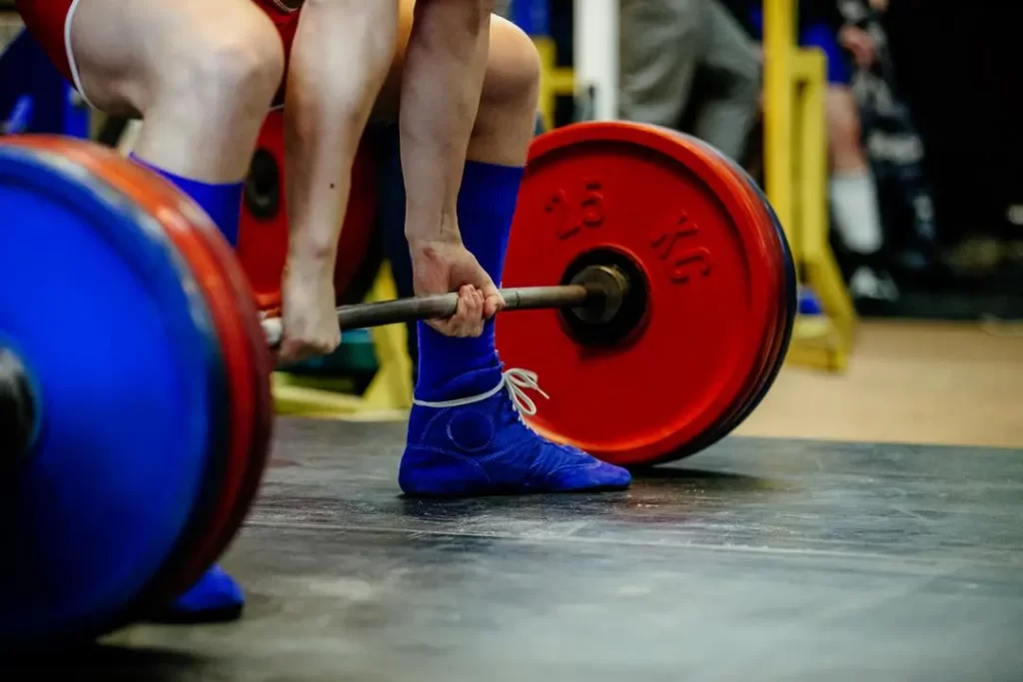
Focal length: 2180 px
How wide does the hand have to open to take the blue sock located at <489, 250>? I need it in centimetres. 10.5cm
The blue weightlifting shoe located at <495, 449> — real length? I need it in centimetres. 26.3cm
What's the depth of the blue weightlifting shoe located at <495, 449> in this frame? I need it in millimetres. 2586mm
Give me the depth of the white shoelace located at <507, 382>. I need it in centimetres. 263.7cm
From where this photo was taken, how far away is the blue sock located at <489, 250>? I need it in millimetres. 2597mm
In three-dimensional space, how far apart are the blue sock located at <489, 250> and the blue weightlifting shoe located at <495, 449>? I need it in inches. 9.4in
